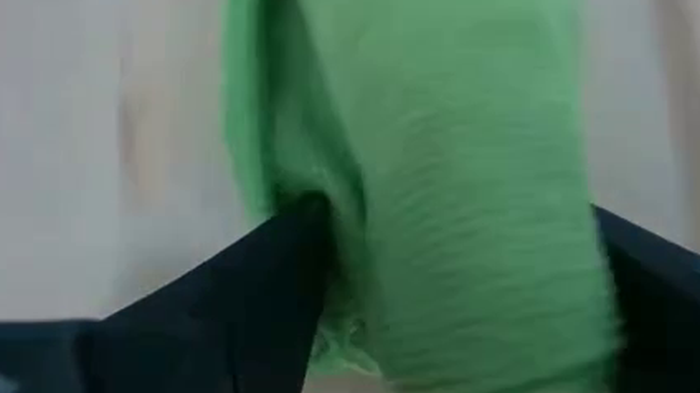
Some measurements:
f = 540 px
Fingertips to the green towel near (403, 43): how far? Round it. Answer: I'd put it at 0.04 m.
